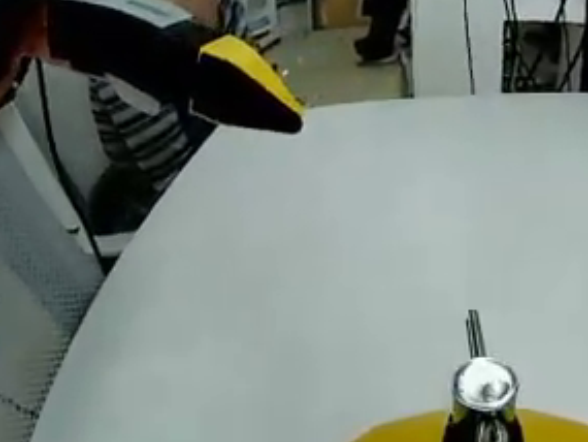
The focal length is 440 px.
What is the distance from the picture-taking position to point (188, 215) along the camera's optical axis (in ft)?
0.963

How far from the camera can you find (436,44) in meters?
1.706

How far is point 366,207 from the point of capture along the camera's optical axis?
254 mm

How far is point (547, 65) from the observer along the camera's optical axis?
5.662 ft

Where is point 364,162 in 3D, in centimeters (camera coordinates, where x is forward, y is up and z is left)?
(30.5, 4.1, -4.9)

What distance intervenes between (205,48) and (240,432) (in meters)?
0.135

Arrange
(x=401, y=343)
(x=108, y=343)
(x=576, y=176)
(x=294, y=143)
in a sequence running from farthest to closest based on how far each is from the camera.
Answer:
(x=294, y=143) → (x=576, y=176) → (x=108, y=343) → (x=401, y=343)

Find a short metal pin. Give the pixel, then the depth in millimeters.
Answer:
(485, 434), 79 millimeters

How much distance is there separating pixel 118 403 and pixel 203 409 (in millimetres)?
44

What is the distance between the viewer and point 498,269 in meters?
0.185

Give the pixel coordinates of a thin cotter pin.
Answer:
(477, 331)

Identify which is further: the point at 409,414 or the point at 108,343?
the point at 108,343

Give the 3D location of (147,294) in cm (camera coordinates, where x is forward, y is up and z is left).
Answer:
(23.1, -3.8, 8.4)

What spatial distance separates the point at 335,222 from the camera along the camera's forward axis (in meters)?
0.248

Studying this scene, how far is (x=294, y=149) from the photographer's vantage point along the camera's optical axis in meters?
0.350

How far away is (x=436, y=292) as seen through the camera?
0.183 meters

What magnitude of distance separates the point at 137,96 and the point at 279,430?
0.139 metres

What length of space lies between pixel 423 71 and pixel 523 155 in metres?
1.692

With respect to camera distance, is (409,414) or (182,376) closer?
(409,414)
